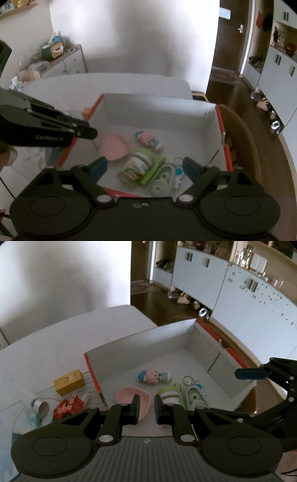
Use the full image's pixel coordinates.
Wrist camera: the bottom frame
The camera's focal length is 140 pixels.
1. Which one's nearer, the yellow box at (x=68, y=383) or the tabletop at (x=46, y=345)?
yellow box
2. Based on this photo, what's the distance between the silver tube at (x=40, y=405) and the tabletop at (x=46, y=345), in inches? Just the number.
8.7
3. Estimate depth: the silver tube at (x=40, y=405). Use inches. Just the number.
8.4
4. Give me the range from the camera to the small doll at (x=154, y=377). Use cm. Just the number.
28.8
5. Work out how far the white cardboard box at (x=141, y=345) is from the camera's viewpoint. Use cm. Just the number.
28.5
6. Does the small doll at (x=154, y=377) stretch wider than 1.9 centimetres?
Yes.
